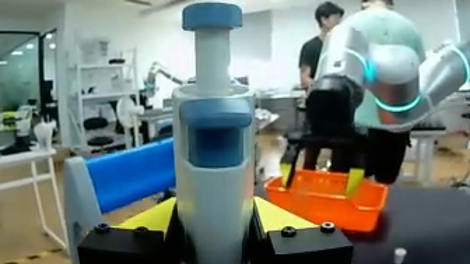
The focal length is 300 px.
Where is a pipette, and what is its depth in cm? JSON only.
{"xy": [213, 186], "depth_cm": 8.7}
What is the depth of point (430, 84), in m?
0.508
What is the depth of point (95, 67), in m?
4.590
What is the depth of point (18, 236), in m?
1.750
